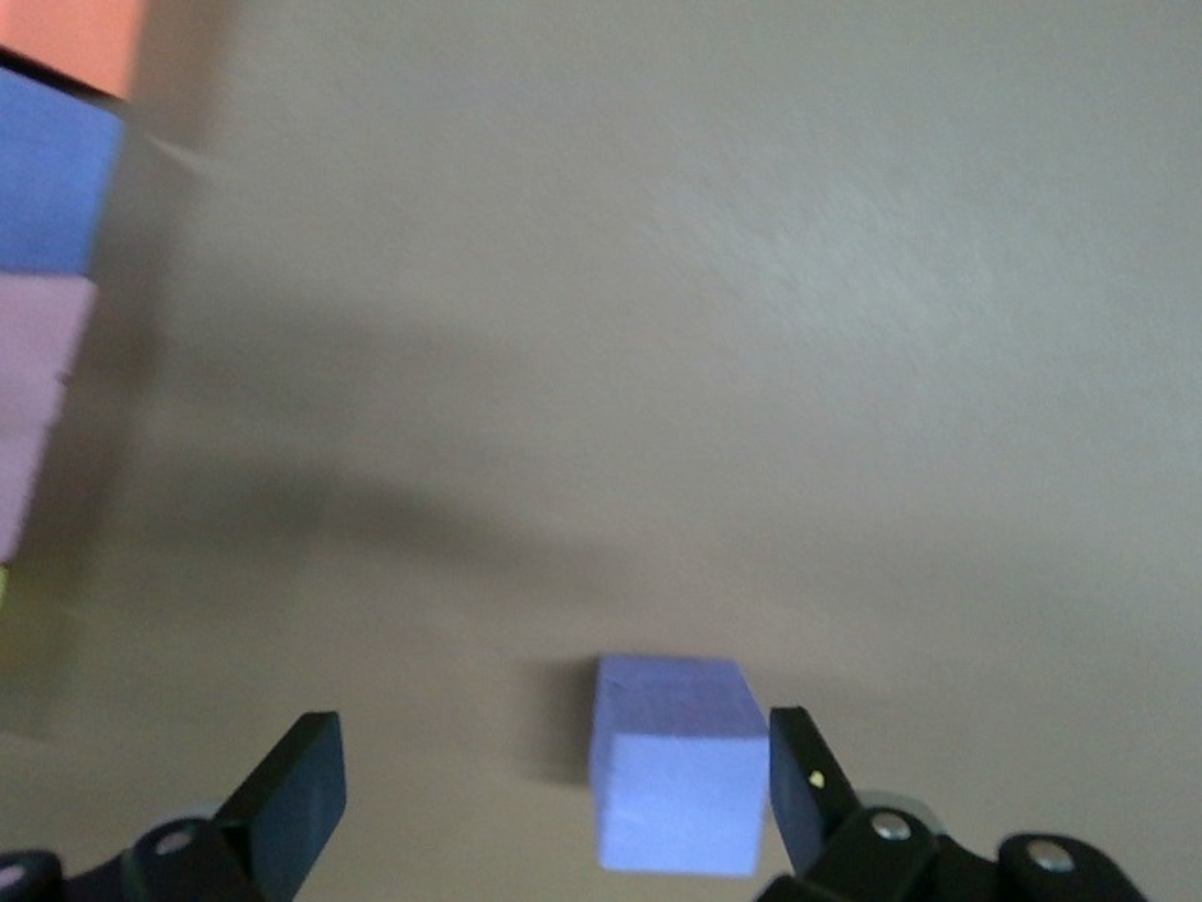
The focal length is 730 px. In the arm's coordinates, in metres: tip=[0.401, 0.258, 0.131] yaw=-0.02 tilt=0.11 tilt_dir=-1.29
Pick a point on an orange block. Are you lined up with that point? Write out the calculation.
Orange block: pixel (85, 38)
Spot straight below the gripper: (564, 526)
Error right in the picture ≈ -0.148 m
Error up in the picture ≈ 0.175 m
Picture right, in the arm's axes = (cos(yaw), sin(yaw)) = (cos(-0.02), sin(-0.02)) = (1.000, -0.020)
Picture up, in the arm's axes = (-sin(yaw), cos(yaw)) = (0.020, 1.000)
Move = error right × picture right + error up × picture up = -0.148 × (1.000, -0.020) + 0.175 × (0.020, 1.000) = (-0.144, 0.178) m
Target = tip + move = (0.401, 0.258) + (-0.144, 0.178) = (0.257, 0.436) m
Length of the move = √((-0.144)² + 0.178²) = 0.229 m
Lined up (within 0.02 m)? 0.229 ≥ 0.02, so no
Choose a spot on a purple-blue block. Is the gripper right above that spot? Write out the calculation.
Purple-blue block: pixel (678, 756)
Spot straight below the gripper: (564, 526)
Error right in the picture ≈ 0.040 m
Error up in the picture ≈ -0.071 m
Picture right, in the arm's axes = (cos(yaw), sin(yaw)) = (cos(-0.02), sin(-0.02)) = (1.000, -0.020)
Picture up, in the arm's axes = (-sin(yaw), cos(yaw)) = (0.020, 1.000)
Move = error right × picture right + error up × picture up = 0.040 × (1.000, -0.020) + (-0.071) × (0.020, 1.000) = (0.039, -0.072) m
Target = tip + move = (0.401, 0.258) + (0.039, -0.072) = (0.440, 0.186) m
Length of the move = √(0.039² + (-0.072)²) = 0.082 m
Lined up (within 0.02 m)? 0.082 ≥ 0.02, so no
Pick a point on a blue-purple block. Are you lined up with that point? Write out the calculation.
Blue-purple block: pixel (61, 141)
Spot straight below the gripper: (564, 526)
Error right in the picture ≈ -0.159 m
Error up in the picture ≈ 0.144 m
Picture right, in the arm's axes = (cos(yaw), sin(yaw)) = (cos(-0.02), sin(-0.02)) = (1.000, -0.020)
Picture up, in the arm's axes = (-sin(yaw), cos(yaw)) = (0.020, 1.000)
Move = error right × picture right + error up × picture up = -0.159 × (1.000, -0.020) + 0.144 × (0.020, 1.000) = (-0.156, 0.147) m
Target = tip + move = (0.401, 0.258) + (-0.156, 0.147) = (0.245, 0.405) m
Length of the move = √((-0.156)² + 0.147²) = 0.214 m
Lined up (within 0.02 m)? 0.214 ≥ 0.02, so no
